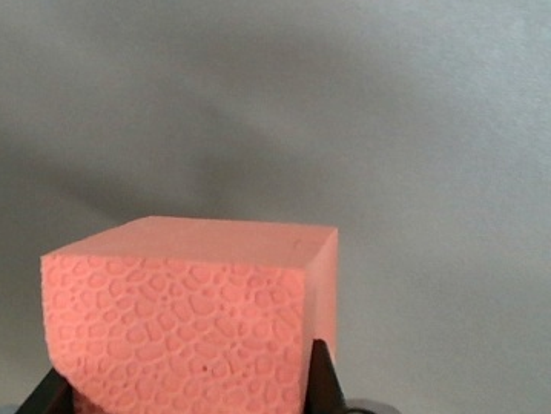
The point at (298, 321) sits 11.9 cm from the camera.
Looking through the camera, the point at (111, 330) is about 12.6 cm away.
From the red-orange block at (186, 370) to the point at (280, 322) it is 2.2 cm.
